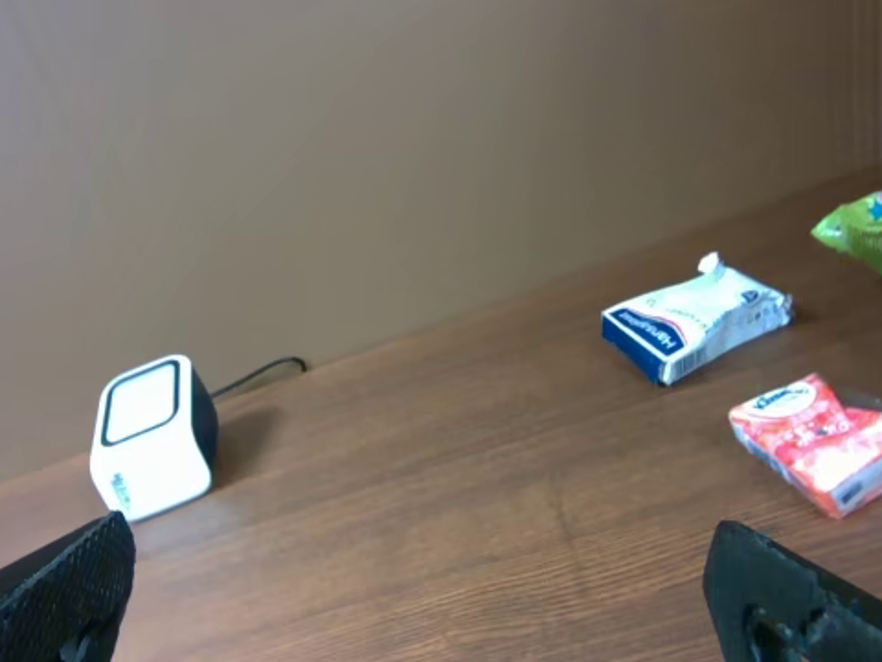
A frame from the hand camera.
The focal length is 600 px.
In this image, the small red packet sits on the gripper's right.
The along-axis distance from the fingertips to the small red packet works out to 162 mm.
